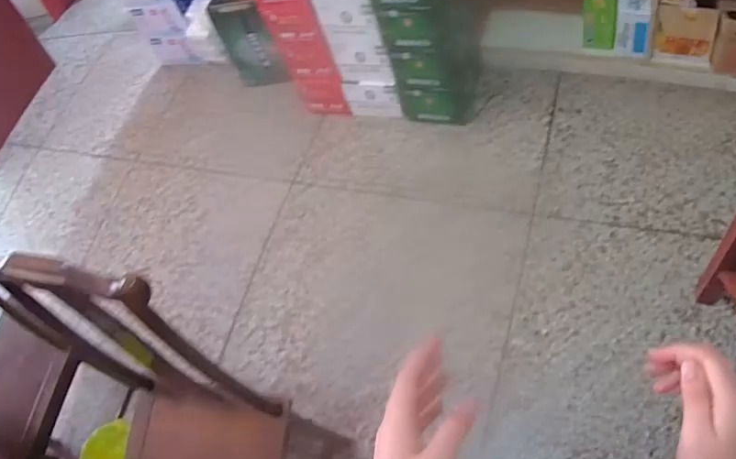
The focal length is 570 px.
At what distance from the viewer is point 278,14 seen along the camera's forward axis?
1712 mm

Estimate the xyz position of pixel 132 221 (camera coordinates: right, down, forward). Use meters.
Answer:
(-0.941, -0.020, 2.104)

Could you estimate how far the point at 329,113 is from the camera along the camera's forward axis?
2.065 m

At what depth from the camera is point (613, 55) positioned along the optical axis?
172.8 cm

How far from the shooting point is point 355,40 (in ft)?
5.622

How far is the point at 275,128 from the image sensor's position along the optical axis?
2.139 m

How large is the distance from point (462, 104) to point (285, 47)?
64.1cm

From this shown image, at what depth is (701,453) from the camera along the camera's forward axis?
0.977 feet

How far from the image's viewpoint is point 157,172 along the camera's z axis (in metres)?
2.215

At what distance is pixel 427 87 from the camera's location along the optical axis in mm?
1787

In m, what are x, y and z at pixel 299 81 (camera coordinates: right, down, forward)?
(-0.267, -0.548, 2.061)

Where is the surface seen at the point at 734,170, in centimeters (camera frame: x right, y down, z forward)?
(113.4, -17.8, 148.5)

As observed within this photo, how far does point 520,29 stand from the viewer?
185.5 cm
